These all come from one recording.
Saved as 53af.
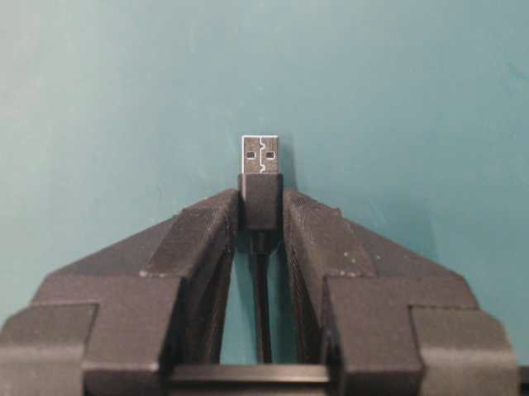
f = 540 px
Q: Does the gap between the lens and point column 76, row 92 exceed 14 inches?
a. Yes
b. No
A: b
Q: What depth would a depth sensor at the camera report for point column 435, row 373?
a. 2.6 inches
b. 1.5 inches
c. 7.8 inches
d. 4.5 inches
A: a
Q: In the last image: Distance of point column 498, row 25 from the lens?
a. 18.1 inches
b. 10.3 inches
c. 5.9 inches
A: c
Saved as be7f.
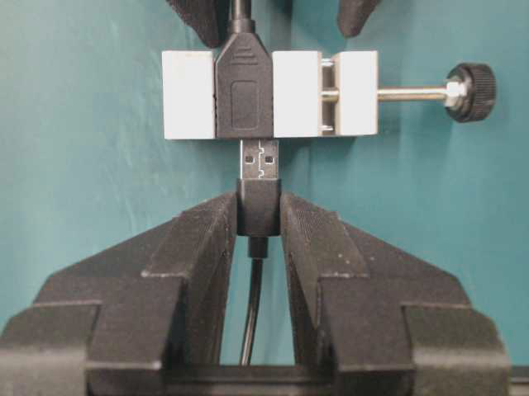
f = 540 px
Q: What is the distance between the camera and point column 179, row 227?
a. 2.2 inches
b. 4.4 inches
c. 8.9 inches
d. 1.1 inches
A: b
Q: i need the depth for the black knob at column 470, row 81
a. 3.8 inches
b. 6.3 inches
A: b
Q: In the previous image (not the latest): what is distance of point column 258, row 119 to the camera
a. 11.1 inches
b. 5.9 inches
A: b
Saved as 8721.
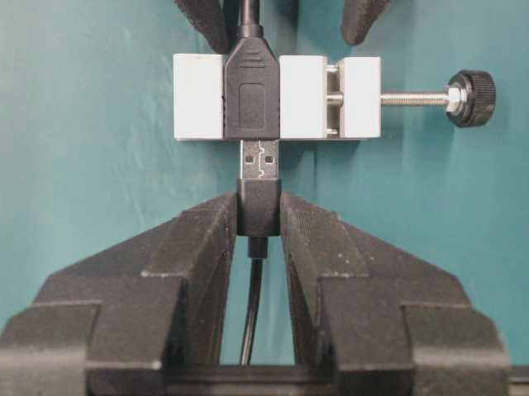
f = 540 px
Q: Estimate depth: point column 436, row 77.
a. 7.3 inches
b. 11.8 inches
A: a
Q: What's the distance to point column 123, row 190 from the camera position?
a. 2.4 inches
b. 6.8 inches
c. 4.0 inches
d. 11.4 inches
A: b
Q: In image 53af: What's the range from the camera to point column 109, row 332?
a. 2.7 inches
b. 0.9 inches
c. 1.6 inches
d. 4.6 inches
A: a
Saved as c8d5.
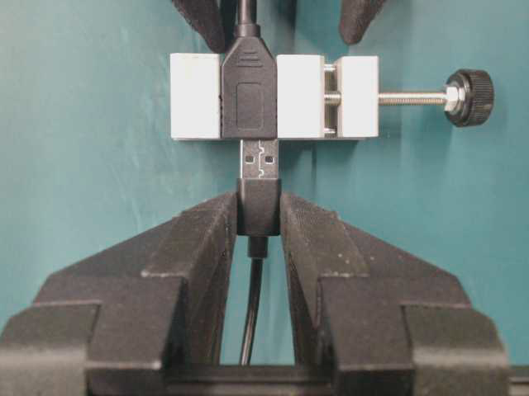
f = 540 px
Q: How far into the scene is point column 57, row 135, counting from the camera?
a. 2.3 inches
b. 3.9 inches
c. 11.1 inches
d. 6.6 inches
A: d
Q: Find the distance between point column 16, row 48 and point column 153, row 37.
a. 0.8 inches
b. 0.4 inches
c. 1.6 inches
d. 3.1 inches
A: c
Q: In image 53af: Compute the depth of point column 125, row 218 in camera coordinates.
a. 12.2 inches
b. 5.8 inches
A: b
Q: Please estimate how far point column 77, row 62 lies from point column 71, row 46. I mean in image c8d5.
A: 0.2 inches
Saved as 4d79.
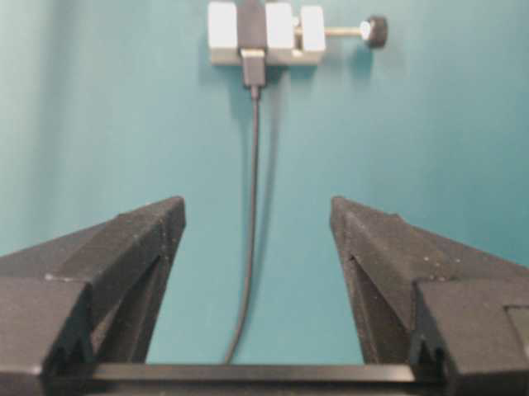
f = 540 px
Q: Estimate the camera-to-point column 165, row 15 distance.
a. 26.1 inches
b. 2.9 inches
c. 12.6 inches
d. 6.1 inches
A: c
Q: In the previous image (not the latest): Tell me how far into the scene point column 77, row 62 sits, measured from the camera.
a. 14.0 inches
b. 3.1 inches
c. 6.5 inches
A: c
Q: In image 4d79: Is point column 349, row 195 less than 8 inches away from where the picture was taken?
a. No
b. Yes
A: a
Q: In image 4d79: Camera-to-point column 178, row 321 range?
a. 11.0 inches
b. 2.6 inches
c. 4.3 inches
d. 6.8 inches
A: a
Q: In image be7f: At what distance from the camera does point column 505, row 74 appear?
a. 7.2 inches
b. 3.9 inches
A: a
